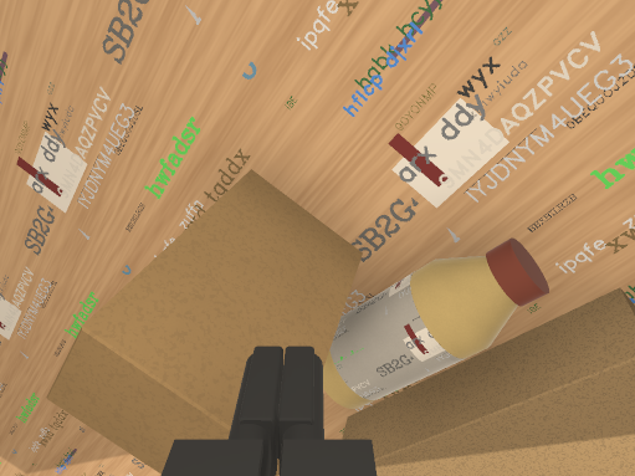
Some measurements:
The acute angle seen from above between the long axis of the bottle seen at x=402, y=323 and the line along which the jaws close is 45 deg.
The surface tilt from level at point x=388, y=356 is 16 deg.
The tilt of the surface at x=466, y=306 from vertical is 56 deg.
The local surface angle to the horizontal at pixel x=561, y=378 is 89 deg.
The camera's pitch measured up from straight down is 33 deg.
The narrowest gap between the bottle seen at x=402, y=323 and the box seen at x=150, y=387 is 0.9 cm.
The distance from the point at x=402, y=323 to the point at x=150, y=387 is 12.4 cm.
